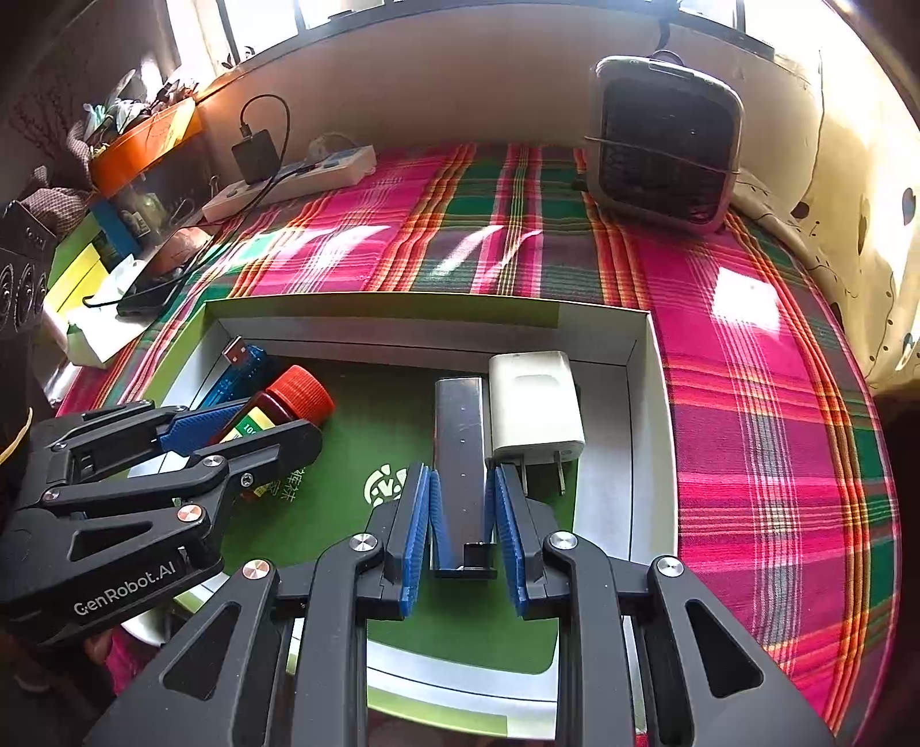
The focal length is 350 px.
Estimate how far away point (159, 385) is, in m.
0.15
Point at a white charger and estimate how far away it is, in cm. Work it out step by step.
Position in the image: (535, 402)
Edge pixels: (491, 426), (581, 420)
Span in the image = sqrt((581 - 491)^2 + (426 - 420)^2) = 90 px
Physical span ≈ 3.2 cm
Depth = focal length * physical span / span in the image = 350 * 3.2 / 90 = 12.4 cm
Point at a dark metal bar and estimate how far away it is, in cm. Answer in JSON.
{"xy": [460, 448], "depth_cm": 12.5}
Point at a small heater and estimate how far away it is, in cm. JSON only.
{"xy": [662, 138], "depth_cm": 16.6}
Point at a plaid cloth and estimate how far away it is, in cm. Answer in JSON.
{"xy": [748, 402], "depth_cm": 13.3}
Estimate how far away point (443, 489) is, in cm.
11.7
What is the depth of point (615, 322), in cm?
13.2
